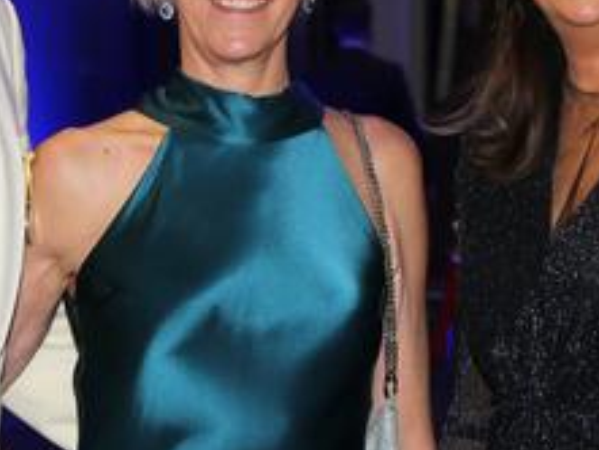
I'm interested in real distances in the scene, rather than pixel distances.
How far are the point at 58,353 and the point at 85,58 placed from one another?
5.49m

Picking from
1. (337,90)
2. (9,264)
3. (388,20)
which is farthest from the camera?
(388,20)

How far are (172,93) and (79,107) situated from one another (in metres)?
5.43

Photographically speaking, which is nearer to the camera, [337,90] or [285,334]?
[285,334]

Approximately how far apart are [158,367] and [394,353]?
33cm

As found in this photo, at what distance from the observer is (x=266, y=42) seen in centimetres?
252

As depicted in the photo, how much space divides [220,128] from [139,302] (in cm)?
26

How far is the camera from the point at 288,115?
256 cm

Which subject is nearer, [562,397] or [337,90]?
[562,397]

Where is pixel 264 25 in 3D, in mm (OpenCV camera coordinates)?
(-46, -261, 2505)

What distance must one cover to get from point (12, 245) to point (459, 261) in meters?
0.62

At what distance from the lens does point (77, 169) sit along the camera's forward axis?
2481mm

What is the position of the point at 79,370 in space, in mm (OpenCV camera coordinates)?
(-284, 188, 2533)

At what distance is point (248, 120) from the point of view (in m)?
2.54

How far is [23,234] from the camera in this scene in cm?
245

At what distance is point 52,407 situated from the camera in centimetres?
266

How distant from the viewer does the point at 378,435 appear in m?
2.56

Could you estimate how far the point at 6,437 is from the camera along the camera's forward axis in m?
7.44

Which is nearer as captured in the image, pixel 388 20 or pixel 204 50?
pixel 204 50

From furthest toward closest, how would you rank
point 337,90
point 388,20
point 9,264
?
point 388,20 → point 337,90 → point 9,264

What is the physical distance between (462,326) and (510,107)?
0.32 m

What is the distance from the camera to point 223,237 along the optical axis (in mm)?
2487

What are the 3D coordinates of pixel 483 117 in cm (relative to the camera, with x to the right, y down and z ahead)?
(26, -15, 268)
